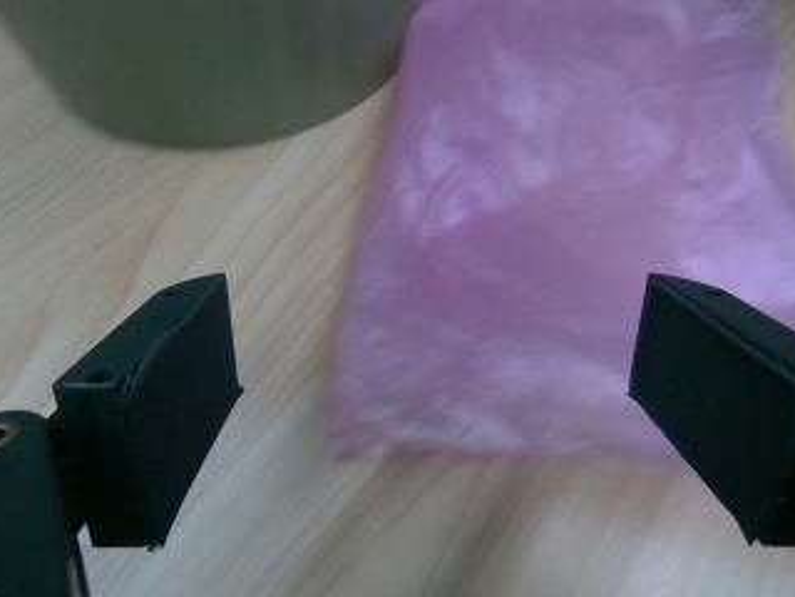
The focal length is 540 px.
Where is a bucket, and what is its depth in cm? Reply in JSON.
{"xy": [202, 60], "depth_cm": 16.9}
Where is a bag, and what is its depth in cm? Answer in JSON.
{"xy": [572, 225], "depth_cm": 17.6}
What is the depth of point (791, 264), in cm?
17.3
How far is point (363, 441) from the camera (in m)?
0.15
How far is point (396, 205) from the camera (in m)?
0.18
